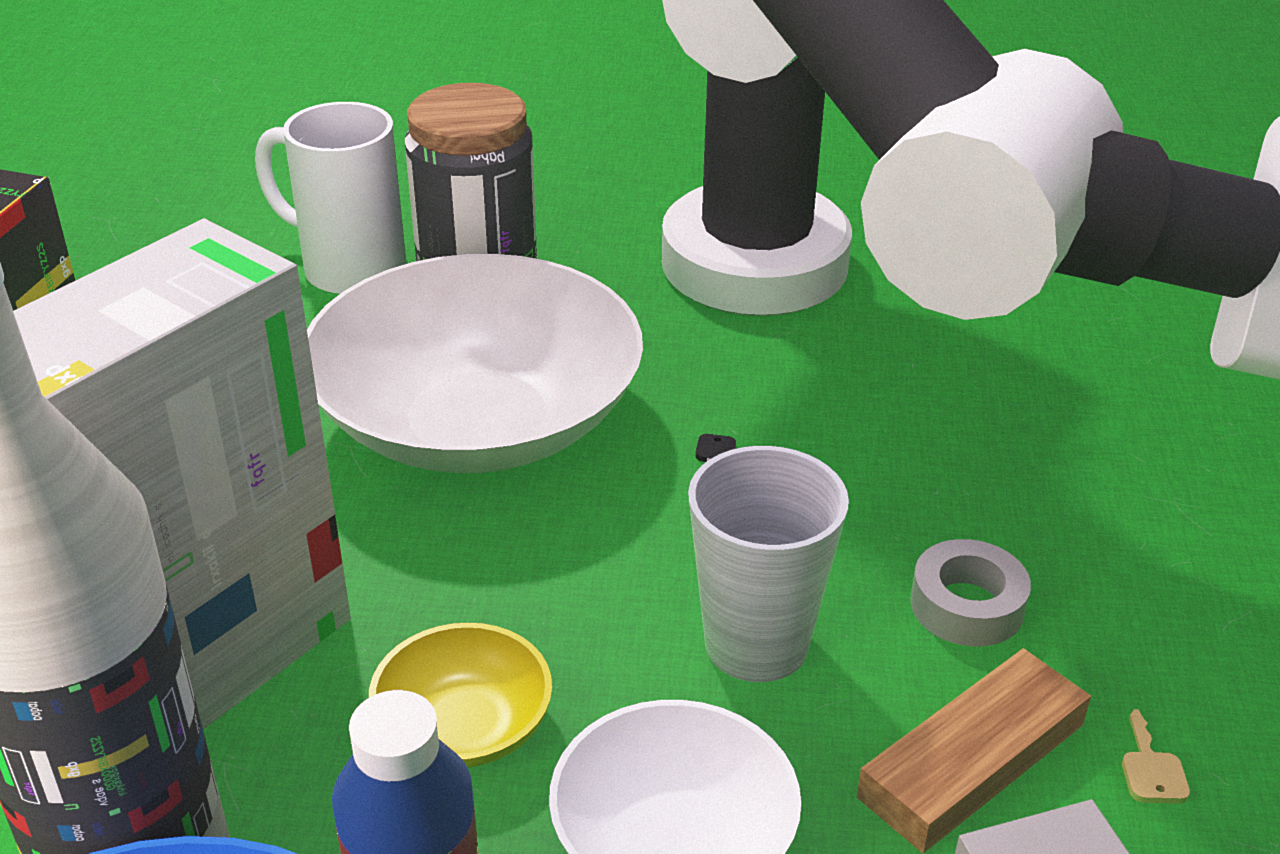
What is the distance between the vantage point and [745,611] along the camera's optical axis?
67.2 centimetres

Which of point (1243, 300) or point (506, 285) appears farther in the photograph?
point (506, 285)

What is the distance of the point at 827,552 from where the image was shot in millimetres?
659

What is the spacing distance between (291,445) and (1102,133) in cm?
39.5

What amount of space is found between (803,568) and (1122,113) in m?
0.68

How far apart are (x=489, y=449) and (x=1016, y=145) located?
0.962 feet

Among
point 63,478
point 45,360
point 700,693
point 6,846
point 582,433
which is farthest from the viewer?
point 582,433

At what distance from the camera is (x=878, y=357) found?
914mm

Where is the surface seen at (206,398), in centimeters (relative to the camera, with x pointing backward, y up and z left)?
(-60.1, 1.1, 17.2)

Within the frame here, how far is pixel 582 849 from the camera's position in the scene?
2.010 feet

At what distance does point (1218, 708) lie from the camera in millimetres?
696

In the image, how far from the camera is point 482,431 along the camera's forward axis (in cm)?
84.8

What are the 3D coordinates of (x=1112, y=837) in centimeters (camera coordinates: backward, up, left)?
(-57.0, -15.4, -17.8)

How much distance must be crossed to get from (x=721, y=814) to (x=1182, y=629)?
256mm

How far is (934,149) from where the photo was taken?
66.4 cm

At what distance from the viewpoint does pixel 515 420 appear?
85.6cm

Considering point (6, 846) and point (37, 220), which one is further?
point (37, 220)
